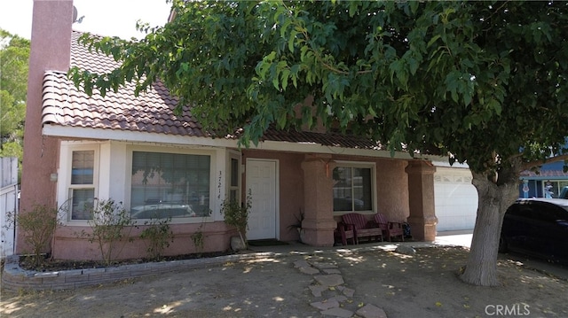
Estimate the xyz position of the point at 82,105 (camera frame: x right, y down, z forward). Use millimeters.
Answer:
(-3833, -1011, 6906)

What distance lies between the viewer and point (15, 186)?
309 inches

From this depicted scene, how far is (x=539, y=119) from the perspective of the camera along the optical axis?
5406 mm

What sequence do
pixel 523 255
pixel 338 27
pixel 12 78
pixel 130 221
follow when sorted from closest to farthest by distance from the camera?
pixel 338 27
pixel 130 221
pixel 523 255
pixel 12 78

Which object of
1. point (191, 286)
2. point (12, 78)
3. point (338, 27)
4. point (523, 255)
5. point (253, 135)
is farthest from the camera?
point (12, 78)

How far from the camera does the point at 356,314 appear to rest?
15.6 feet

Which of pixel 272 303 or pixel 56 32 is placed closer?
pixel 272 303

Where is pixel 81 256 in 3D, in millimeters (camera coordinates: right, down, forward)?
(-3848, 1852, 6902)

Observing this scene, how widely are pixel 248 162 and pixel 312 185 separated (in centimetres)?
180

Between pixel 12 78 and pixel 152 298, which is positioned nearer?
pixel 152 298

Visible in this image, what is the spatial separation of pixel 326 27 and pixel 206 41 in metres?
2.29

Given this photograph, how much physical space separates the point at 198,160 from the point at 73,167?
8.10 feet

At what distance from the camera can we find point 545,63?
437cm

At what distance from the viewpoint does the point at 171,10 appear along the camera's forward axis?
22.3 ft

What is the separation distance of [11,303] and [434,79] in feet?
21.8

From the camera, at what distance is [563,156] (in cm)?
639

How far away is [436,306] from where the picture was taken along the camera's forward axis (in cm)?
509

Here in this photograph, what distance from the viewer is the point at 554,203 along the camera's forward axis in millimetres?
8883

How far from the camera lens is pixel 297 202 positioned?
10.1m

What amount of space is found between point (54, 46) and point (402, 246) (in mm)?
9365

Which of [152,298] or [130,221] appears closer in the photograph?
[152,298]

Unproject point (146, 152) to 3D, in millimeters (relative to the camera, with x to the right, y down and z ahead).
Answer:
(-2814, -127, 7465)

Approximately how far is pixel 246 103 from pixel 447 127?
289 cm
